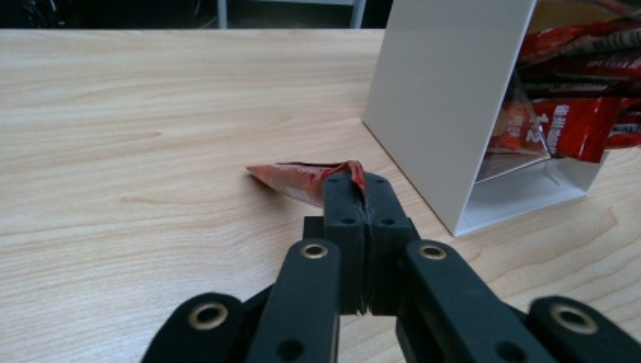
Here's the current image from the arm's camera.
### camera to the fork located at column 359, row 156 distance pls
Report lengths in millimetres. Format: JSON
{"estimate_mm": null}

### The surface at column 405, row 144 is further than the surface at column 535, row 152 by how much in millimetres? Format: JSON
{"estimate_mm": 78}

